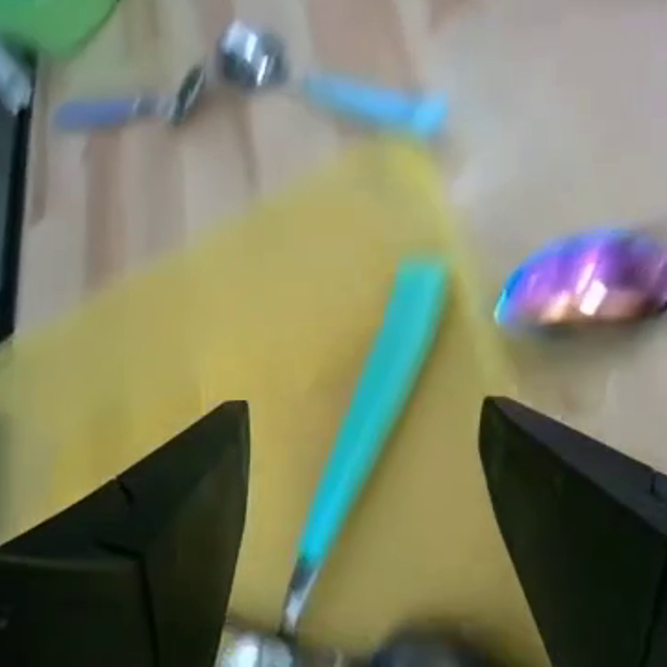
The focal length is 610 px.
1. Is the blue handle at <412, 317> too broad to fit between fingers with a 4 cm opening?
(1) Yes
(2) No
(2) No
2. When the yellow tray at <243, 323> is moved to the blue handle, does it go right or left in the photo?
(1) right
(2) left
(1) right
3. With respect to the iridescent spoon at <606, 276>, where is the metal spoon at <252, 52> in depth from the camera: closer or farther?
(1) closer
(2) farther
(2) farther
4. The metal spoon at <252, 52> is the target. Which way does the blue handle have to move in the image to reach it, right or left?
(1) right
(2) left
(2) left
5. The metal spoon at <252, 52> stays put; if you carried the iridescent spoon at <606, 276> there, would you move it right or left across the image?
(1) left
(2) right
(1) left
